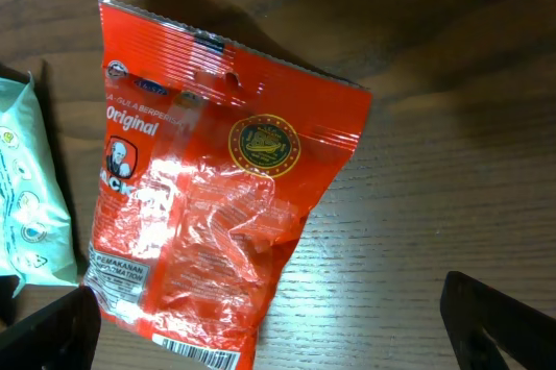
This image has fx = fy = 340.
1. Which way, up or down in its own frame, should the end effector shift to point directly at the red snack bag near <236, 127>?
Up.
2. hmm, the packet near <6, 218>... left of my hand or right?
Left.
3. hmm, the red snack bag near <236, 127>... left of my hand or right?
Left.
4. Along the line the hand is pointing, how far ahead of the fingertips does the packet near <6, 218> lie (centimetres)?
Approx. 9.2 centimetres.
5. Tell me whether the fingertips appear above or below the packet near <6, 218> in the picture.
Below.
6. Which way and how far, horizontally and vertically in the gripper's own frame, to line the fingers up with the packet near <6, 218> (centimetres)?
14.5 centimetres to the left and 2.5 centimetres down.
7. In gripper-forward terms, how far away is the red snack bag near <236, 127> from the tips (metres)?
Approx. 0.061 metres.
